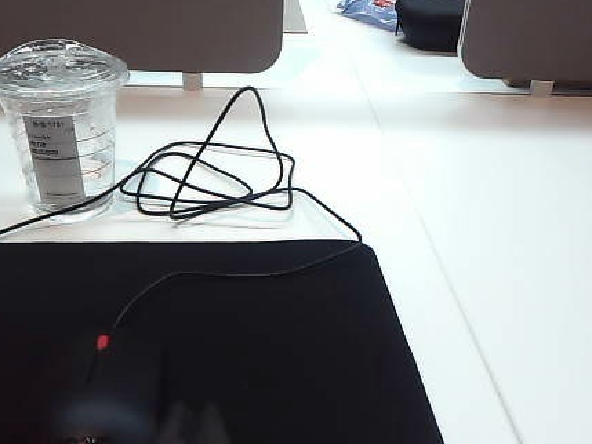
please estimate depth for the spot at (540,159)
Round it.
About 59 centimeters
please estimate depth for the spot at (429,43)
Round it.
About 89 centimeters
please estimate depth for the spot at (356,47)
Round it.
About 90 centimeters
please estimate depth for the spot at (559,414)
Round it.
About 32 centimeters
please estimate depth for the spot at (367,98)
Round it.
About 71 centimeters
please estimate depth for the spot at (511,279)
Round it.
About 42 centimeters
